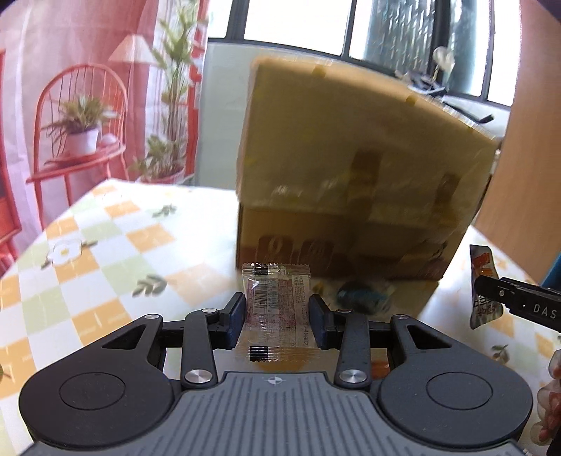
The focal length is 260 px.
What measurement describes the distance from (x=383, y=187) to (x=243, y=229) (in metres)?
0.147

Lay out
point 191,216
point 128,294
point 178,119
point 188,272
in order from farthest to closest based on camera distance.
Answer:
point 178,119
point 191,216
point 188,272
point 128,294

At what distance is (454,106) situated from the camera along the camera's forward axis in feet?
3.784

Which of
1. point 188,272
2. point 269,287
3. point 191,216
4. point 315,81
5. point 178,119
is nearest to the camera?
point 269,287

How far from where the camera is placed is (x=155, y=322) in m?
0.086

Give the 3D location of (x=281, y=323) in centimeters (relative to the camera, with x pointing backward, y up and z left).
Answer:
(-14.1, -4.7, -0.2)

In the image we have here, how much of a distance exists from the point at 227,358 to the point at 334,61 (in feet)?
5.794

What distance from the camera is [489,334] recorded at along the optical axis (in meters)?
0.243

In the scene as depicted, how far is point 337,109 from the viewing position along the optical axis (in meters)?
0.201

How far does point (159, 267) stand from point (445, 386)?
0.291m

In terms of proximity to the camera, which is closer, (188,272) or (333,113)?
(333,113)

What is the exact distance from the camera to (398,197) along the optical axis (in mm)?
251

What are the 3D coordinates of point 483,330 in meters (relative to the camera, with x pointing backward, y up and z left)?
(-0.250, -0.119, -0.269)

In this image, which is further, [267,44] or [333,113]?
[267,44]

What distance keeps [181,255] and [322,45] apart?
1.767 metres

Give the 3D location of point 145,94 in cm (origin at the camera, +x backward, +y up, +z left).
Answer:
(-86.9, 60.4, 55.4)

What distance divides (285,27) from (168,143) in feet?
3.641

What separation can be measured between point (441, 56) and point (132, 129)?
1972mm

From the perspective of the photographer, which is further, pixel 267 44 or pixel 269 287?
pixel 267 44

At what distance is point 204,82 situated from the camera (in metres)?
1.330

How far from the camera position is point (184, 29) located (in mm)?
870

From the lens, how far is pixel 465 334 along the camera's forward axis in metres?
0.245

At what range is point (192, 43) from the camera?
968 millimetres
